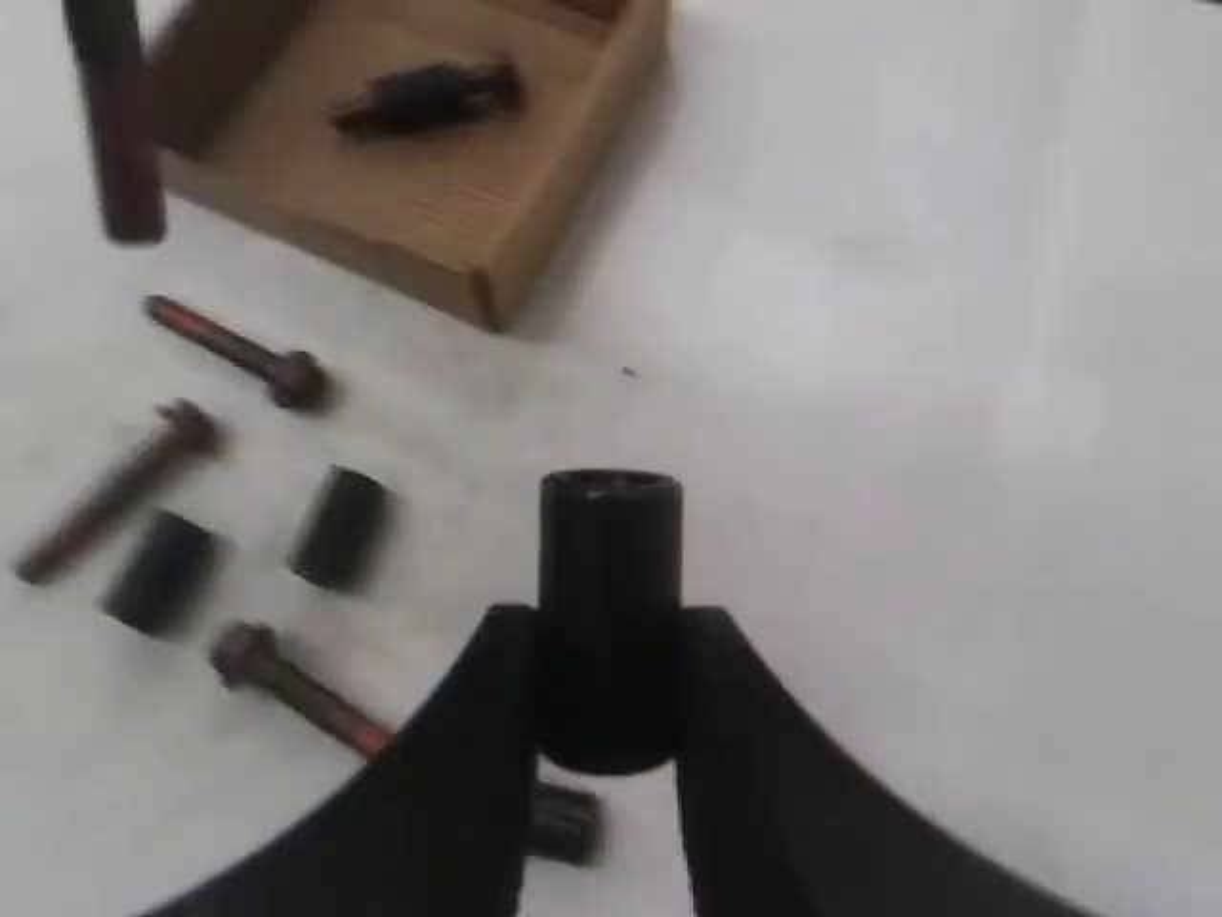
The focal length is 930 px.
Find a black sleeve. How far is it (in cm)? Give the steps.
Pixel: (610, 575)
Edges: (537, 622), (680, 622)
Size in the image = 680 - 537 = 143 px
True size ≈ 1.7 cm
Depth = focal length * true size / size in the image = 930 * 1.7 / 143 = 11.1 cm
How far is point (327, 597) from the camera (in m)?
0.292
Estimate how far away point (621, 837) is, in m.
0.258
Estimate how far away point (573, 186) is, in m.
0.331
